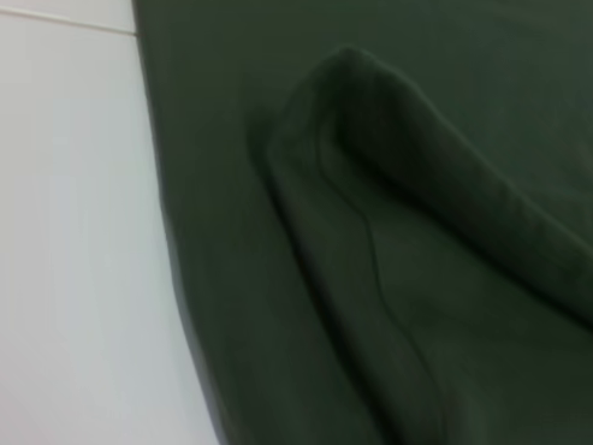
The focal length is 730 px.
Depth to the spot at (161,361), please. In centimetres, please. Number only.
21.7

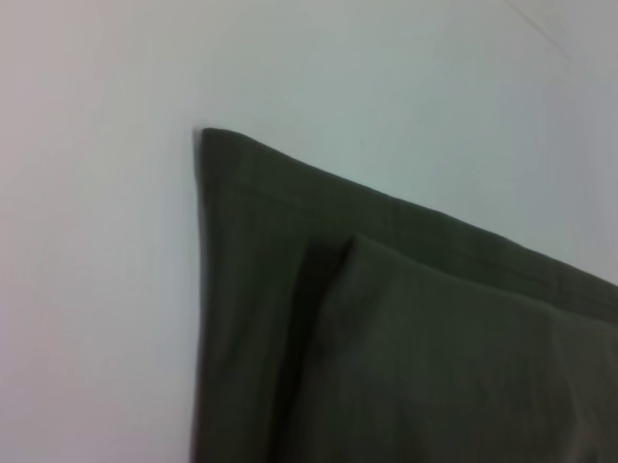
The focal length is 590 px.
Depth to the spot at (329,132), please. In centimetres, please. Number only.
26.5

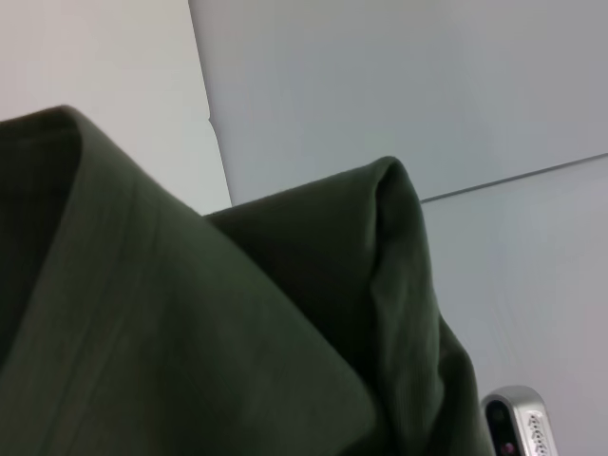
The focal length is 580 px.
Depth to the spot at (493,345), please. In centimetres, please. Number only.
74.3

